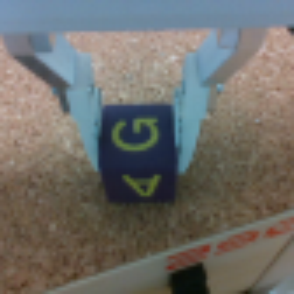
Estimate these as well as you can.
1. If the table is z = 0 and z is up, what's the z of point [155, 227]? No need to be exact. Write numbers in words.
Zero millimetres.
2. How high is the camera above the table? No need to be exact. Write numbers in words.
One hundred seventy-two millimetres.
